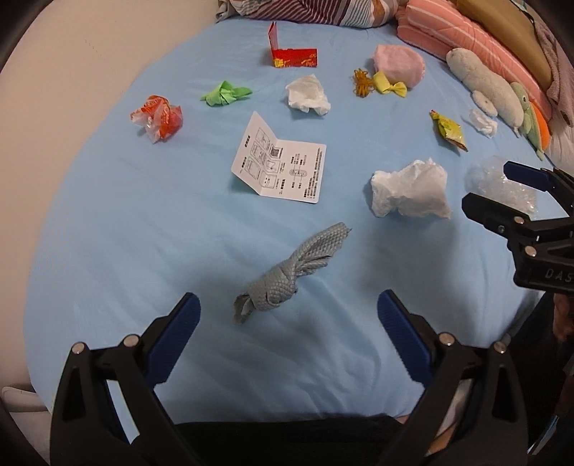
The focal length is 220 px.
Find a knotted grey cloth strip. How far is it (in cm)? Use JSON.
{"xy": [287, 276], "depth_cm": 20.7}
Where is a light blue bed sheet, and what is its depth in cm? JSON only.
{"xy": [108, 222], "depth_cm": 25.6}
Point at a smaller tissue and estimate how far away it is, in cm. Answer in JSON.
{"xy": [307, 94], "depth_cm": 27.6}
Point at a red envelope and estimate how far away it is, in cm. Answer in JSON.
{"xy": [292, 56], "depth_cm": 35.0}
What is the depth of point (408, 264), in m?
0.226
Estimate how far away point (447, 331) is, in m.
0.199
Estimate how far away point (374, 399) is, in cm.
18.5
